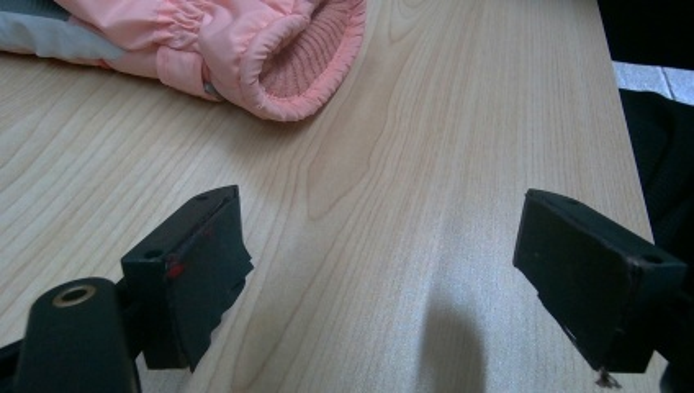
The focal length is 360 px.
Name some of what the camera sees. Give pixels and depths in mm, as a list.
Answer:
- pink-and-grey padded glove (246, 41): 128 mm

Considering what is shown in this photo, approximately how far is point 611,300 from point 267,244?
0.313 feet

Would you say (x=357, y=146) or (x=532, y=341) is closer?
(x=532, y=341)

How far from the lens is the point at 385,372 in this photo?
0.101 m

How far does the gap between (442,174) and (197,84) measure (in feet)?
0.359

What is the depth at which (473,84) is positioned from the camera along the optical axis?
187 millimetres

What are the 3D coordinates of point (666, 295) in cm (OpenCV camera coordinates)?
(5.6, 1.7, 6.2)

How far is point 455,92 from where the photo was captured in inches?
7.16

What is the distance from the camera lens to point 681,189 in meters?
0.208

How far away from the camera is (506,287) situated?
0.120 metres

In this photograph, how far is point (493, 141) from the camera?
16.2 cm

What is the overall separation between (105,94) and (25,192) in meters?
0.057

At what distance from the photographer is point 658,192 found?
0.206 metres

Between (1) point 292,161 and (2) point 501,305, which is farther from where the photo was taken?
(1) point 292,161

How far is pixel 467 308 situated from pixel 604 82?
167 mm

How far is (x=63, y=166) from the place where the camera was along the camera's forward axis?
0.442 feet

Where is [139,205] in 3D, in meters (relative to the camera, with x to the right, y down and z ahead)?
(-0.075, 0.003, 0.128)

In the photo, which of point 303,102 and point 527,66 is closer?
point 303,102
